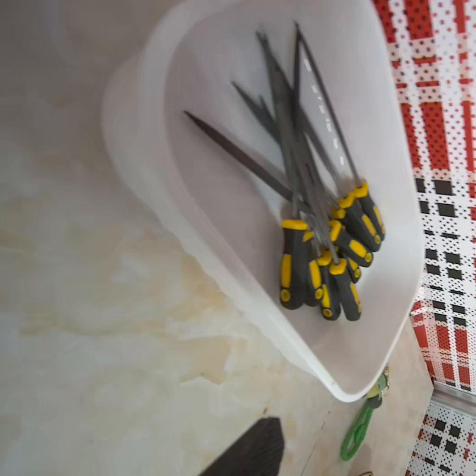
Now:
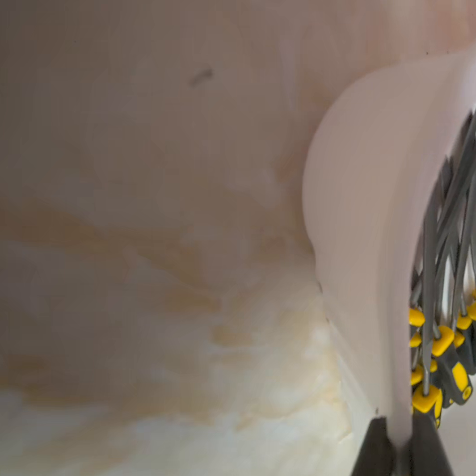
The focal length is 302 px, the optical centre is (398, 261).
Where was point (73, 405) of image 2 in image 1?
out of view
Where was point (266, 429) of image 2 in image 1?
[67, 343]
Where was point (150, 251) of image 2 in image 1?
out of view
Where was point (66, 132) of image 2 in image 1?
out of view
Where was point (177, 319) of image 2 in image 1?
out of view
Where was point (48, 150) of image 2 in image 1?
out of view
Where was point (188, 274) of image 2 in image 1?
out of view
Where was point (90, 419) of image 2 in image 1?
out of view
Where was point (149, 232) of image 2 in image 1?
out of view
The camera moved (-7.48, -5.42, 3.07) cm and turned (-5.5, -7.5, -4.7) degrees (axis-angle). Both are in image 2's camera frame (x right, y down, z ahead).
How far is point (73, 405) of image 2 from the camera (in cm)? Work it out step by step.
Match in image 1: out of view, so can't triangulate
Depth by eye: about 6.9 cm
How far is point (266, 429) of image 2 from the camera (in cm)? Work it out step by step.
Match in image 1: (67, 343)
Lens distortion: small, but non-square pixels can throw off triangulation
Depth by eye: about 12.0 cm
